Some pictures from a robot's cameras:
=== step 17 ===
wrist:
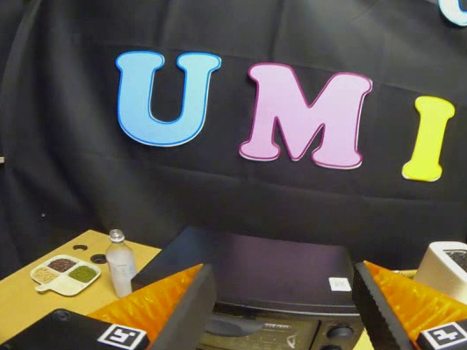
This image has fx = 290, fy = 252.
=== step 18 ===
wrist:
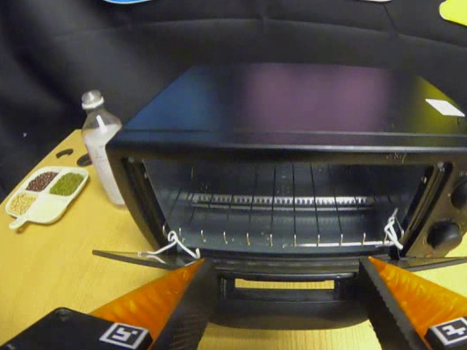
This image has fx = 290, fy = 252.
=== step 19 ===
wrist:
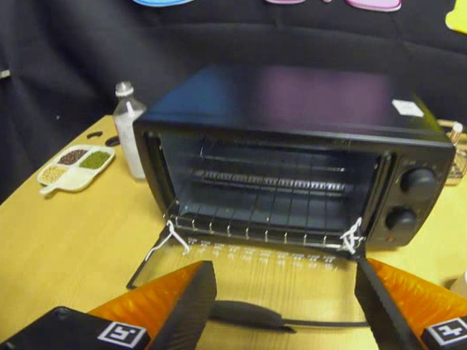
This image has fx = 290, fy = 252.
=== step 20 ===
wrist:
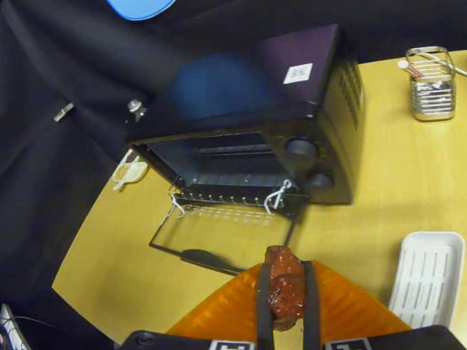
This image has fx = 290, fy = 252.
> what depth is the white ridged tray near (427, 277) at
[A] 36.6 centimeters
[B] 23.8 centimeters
B
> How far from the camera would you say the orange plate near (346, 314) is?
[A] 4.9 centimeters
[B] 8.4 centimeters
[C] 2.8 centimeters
B
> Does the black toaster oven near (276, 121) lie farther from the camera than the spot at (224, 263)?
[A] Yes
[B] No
B
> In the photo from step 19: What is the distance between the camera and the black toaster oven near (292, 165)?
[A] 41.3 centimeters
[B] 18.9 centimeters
A
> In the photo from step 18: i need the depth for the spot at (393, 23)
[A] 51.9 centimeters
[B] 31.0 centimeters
A
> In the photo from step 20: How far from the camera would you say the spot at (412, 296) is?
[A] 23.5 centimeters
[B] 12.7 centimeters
A
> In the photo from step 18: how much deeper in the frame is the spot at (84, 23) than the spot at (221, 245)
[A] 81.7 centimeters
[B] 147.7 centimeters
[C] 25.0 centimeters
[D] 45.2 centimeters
C
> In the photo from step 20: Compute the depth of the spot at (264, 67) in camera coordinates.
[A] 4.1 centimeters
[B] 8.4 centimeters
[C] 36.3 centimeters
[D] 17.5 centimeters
C
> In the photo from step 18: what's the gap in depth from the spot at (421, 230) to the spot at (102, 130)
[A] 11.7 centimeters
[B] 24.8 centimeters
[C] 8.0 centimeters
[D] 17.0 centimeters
A
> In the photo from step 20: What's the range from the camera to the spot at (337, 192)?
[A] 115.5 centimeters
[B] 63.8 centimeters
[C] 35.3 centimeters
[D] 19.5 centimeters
C
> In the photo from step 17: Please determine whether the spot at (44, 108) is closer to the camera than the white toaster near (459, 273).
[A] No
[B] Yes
A
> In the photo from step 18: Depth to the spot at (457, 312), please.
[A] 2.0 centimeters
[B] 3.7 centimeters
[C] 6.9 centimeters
C
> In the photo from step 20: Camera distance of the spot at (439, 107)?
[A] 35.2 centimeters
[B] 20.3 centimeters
A
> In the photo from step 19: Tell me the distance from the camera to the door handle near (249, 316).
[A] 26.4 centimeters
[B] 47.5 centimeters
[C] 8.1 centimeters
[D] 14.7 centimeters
A
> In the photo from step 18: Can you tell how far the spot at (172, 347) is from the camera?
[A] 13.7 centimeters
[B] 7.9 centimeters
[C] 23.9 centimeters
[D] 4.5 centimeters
B
